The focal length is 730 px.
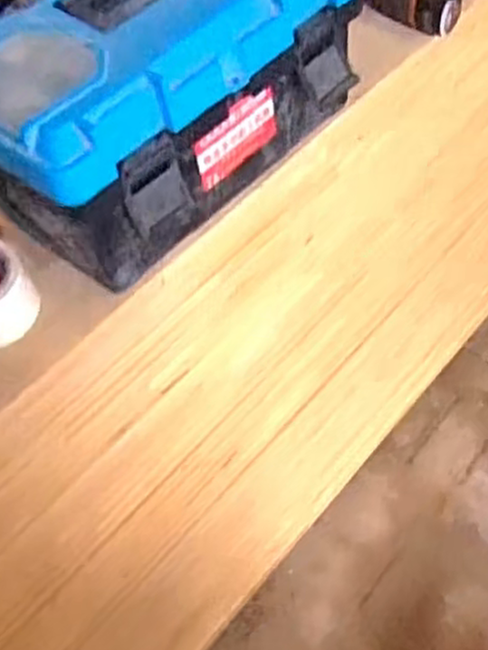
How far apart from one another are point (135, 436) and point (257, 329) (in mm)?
227

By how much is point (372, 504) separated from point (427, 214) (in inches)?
28.81

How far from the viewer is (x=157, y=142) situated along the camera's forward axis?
0.701m

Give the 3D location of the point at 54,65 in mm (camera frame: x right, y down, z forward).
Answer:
(-155, -214, 693)

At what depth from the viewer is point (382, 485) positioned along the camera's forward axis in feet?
5.581

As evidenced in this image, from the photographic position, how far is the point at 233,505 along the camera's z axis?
1.197m

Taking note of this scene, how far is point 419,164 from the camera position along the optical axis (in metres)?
1.145

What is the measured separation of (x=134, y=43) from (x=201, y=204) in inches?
6.29

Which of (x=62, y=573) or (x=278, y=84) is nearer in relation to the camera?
(x=278, y=84)

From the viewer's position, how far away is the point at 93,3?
76.7cm

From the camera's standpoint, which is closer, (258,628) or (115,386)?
(115,386)

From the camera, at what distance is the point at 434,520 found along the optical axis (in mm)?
1607

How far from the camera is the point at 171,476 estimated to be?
1007mm

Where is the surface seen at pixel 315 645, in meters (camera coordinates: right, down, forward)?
(0.154, 0.705, 1.499)

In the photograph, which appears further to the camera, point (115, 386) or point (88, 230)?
point (115, 386)

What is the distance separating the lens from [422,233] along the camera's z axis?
1303 millimetres

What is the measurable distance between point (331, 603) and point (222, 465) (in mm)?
645

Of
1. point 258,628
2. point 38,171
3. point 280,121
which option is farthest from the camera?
point 258,628

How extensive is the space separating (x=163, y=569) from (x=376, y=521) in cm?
68.7

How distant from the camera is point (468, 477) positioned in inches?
65.10

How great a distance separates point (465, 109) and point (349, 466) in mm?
774

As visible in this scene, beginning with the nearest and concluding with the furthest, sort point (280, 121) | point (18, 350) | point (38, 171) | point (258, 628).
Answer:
point (38, 171), point (18, 350), point (280, 121), point (258, 628)

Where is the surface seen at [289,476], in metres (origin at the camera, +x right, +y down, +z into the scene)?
(0.085, 0.285, 1.317)
